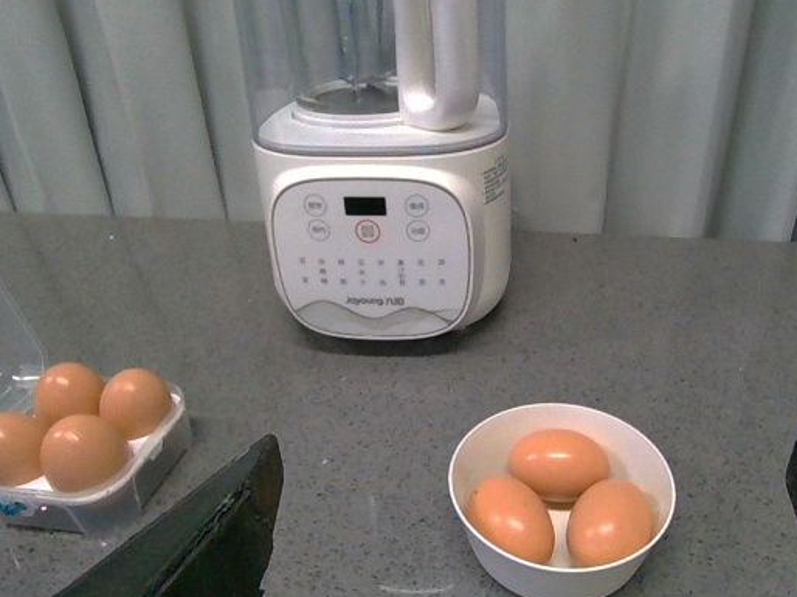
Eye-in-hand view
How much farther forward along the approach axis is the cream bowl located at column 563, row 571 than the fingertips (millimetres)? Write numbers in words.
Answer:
One hundred eleven millimetres
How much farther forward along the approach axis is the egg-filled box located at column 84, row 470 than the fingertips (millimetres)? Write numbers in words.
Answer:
One hundred seventy-four millimetres
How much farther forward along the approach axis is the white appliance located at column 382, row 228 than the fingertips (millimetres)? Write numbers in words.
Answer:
Three hundred thirty-seven millimetres
